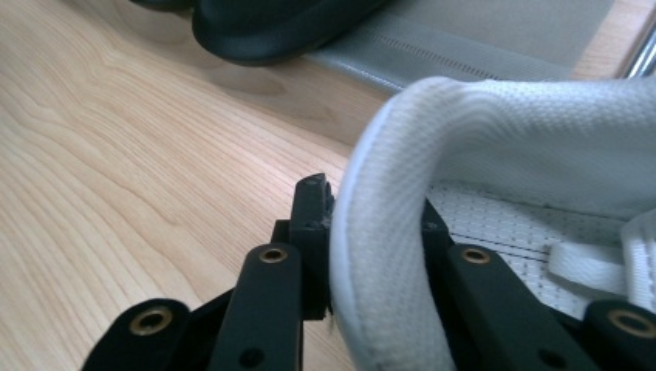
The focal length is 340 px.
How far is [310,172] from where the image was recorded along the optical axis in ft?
0.564

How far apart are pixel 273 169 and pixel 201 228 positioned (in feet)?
0.159

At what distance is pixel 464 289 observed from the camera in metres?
0.063

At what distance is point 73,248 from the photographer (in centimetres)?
19.3

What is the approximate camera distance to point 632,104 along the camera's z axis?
0.253 feet

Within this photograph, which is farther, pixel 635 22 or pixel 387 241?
pixel 635 22

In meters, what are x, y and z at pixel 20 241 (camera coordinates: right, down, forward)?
(-0.187, 0.035, 0.204)

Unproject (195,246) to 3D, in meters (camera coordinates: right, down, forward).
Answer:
(-0.068, 0.032, 0.173)

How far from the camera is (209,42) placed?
0.175 meters

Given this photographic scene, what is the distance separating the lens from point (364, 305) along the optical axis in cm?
6.3

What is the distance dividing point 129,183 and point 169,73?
7.8 centimetres

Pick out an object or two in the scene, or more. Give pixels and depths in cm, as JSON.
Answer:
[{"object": "held shoe", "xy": [271, 27], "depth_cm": 16.3}, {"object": "white heel wall", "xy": [387, 232], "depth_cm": 6.7}]

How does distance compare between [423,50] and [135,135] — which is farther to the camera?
[135,135]

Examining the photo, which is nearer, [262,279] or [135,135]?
[262,279]

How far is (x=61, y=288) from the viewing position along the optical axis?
185 mm

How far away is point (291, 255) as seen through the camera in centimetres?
7.3

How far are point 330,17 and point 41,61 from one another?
250 mm

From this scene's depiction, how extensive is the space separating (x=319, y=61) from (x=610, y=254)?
15.4 centimetres
